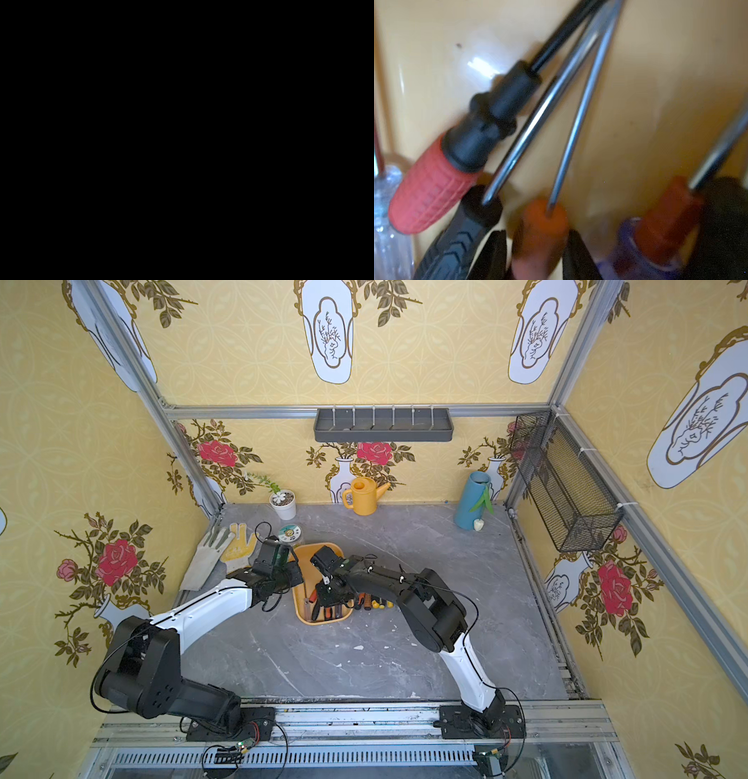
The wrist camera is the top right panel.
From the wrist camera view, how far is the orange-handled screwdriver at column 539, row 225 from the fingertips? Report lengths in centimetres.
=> It measures 1.6 centimetres.
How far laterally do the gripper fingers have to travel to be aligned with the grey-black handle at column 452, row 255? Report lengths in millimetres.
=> 28 millimetres to the left or so.
